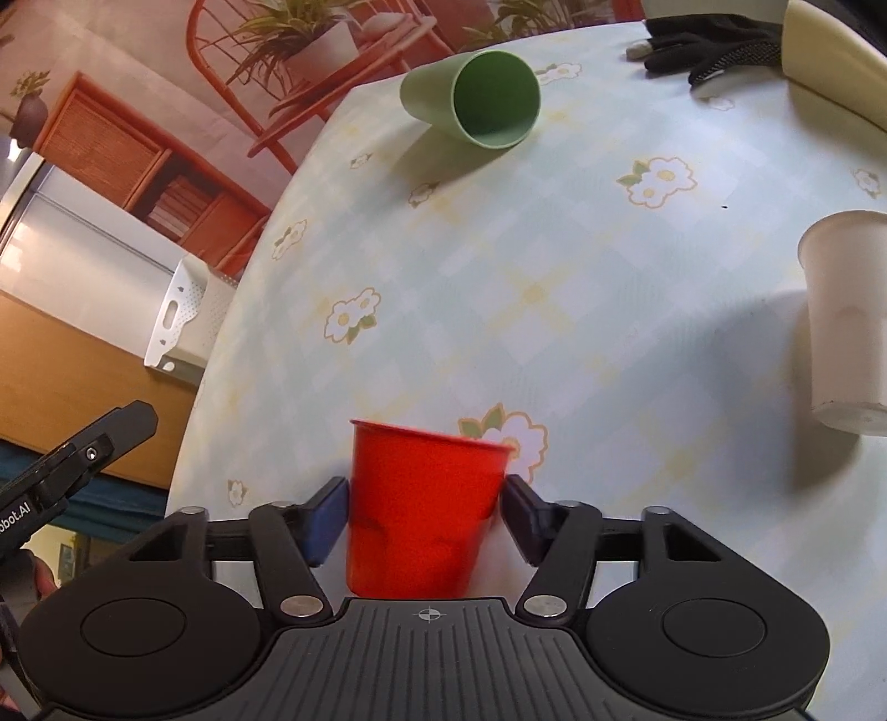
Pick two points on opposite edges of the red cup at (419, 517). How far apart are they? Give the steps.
True span: about 4.4 cm
Opposite edges: (349, 506), (485, 529)
Span in pixels = sqrt((485 - 349)^2 + (529 - 506)^2) = 138 px
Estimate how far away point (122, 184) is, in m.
0.598
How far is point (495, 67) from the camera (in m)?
0.212
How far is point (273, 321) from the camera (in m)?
0.312
